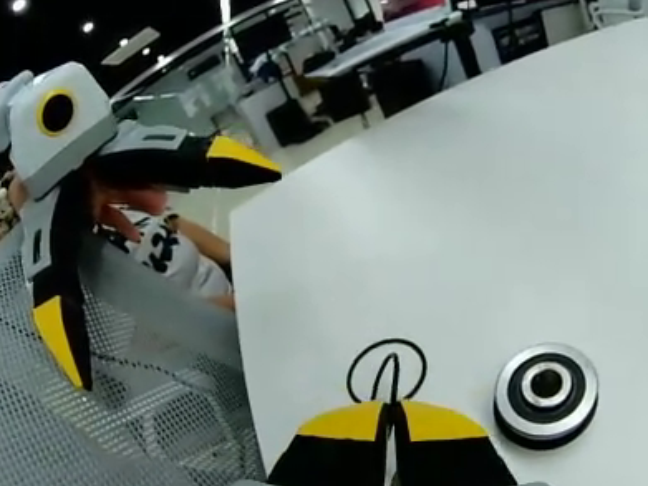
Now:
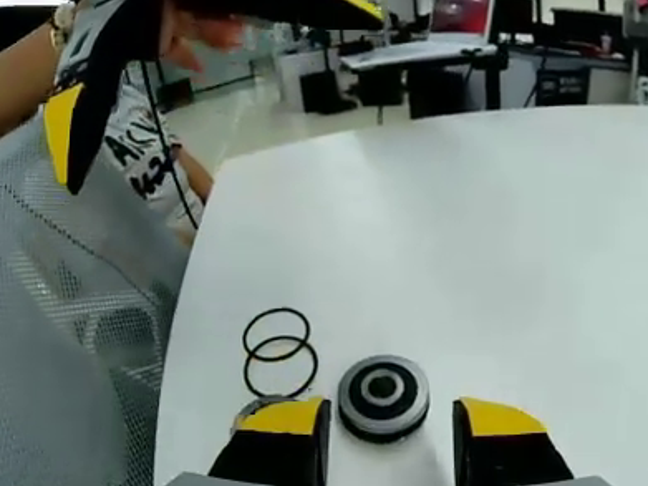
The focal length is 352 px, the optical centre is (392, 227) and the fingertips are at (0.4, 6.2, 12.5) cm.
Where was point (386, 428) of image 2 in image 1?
[550, 432]
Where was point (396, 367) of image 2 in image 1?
[555, 356]
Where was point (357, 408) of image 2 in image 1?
[517, 412]
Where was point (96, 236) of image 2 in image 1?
[121, 337]
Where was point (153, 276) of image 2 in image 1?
[195, 353]
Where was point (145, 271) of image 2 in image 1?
[184, 352]
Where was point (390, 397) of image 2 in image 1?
[556, 395]
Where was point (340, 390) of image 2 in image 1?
[495, 391]
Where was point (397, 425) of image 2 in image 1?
[565, 427]
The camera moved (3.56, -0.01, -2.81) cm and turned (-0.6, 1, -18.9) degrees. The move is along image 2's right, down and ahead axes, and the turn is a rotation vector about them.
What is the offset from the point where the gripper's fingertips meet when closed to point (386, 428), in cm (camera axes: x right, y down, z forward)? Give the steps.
Same point in image 1: (550, 432)
Lens distortion: too large to triangulate
Depth ≈ 13.1 cm
Right of the camera ≈ -0.2 cm
Down from the camera ≈ 8.5 cm
Offset = (right, down, depth) - fingertips = (-0.2, 8.5, 13.1) - (0.4, 6.2, 12.5) = (-0.6, 2.3, 0.6) cm
If I closed now, would that point be between the fingertips? no
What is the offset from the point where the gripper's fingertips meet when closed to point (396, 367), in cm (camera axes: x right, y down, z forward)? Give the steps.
Same point in image 1: (555, 356)
Lens distortion: too large to triangulate
Depth ≈ 15.4 cm
Right of the camera ≈ 0.2 cm
Down from the camera ≈ 6.5 cm
Offset = (right, down, depth) - fingertips = (0.2, 6.5, 15.4) - (0.4, 6.2, 12.5) = (-0.2, 0.3, 2.9) cm
If I closed now, would that point be between the fingertips? no
